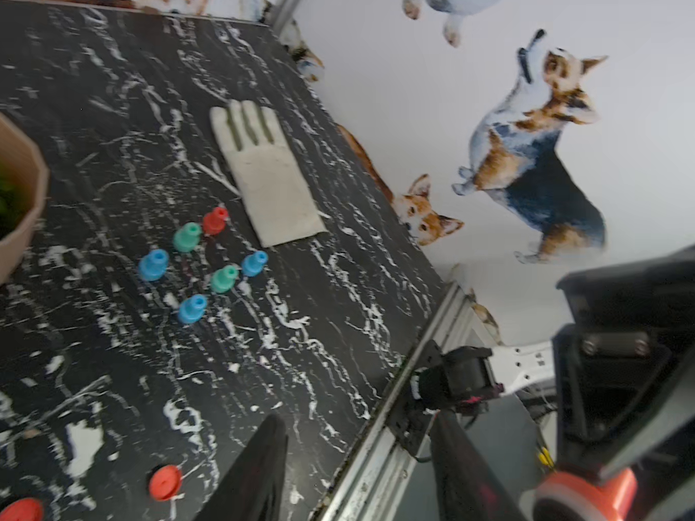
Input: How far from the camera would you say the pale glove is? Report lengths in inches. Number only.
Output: 22.2
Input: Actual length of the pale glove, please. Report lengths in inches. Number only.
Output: 9.7
